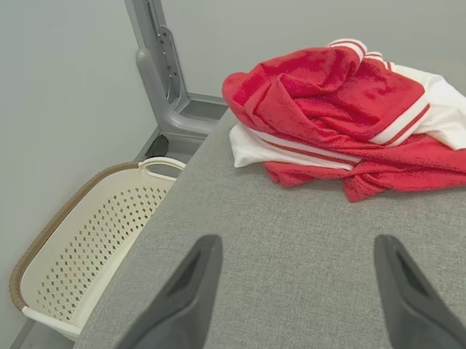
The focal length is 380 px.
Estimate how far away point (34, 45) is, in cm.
49.8
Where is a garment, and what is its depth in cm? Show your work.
Position in the image: (359, 120)
Edge pixels: (346, 39), (368, 196)
Size in the image = sqrt((368 - 346)**2 + (196 - 39)**2) = 159 px
True size ~ 12.1 cm
Depth = focal length * true size / size in the image = 380 * 12.1 / 159 = 28.9 cm
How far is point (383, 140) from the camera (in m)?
0.290
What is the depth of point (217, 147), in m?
0.384
